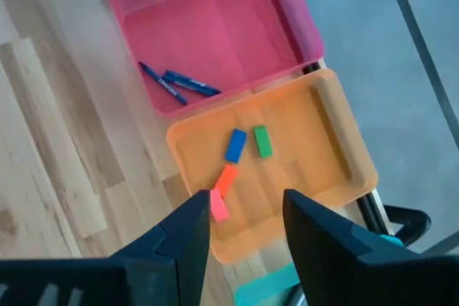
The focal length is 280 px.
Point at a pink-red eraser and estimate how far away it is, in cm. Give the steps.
Pixel: (220, 212)
Opposite edges: (211, 191), (223, 220)
Size in pixels = sqrt((223 - 211)^2 + (220 - 191)^2) = 31 px
Actual size ≈ 4.6 cm
Depth = focal length * actual size / size in pixels = 280 * 4.6 / 31 = 41.5 cm
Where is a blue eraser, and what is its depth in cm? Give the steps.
Pixel: (239, 136)
Opposite edges: (230, 161), (241, 130)
Size in pixels = sqrt((241 - 230)^2 + (161 - 130)^2) = 33 px
Actual size ≈ 5.0 cm
Depth = focal length * actual size / size in pixels = 280 * 5.0 / 33 = 42.4 cm
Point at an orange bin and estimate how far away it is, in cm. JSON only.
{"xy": [320, 164], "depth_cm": 44.6}
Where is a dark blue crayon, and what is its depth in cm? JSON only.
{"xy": [188, 85], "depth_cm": 40.6}
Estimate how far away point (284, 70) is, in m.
0.445
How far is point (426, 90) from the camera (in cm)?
160.1
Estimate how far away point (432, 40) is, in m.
1.641
